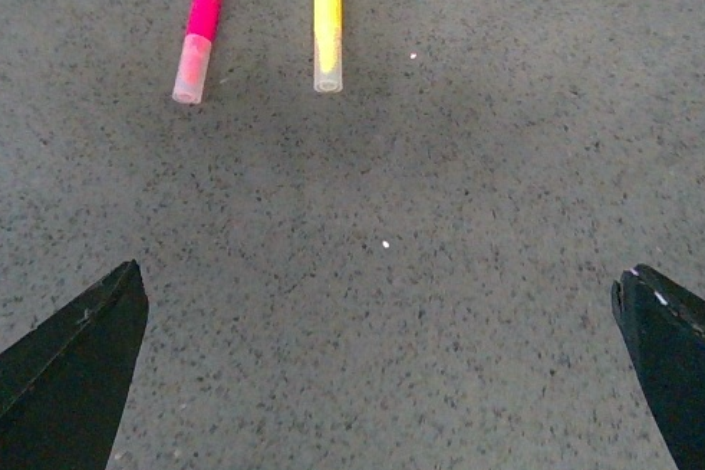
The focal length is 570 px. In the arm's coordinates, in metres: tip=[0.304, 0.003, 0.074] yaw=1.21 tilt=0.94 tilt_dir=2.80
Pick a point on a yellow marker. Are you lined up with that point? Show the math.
Yellow marker: at (329, 78)
Where the gripper would land if lowered straight down: (346, 357)
Gap right in the image ≈ -0.010 m
Gap up in the image ≈ 0.136 m
Image right, in the arm's axes = (cos(yaw), sin(yaw)) = (cos(1.21), sin(1.21)) = (0.353, 0.936)
Image up, in the arm's axes = (-sin(yaw), cos(yaw)) = (-0.936, 0.353)
Move = gap right × image right + gap up × image up = -0.010 × (0.353, 0.936) + 0.136 × (-0.936, 0.353) = (-0.131, 0.039) m
Goal = tip + move = (0.304, 0.003) + (-0.131, 0.039) = (0.173, 0.042) m
Distance to move = √((-0.131)² + 0.039²) = 0.137 m
Lined up (within 0.02 m)? 0.137 ≥ 0.02, so no
